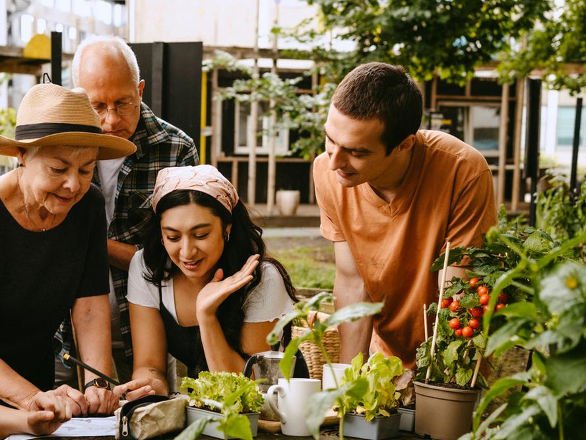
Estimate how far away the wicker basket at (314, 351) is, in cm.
379.3
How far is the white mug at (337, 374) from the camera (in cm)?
184.4
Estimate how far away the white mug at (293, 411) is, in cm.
190.0
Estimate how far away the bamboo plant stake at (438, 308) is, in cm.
189.6
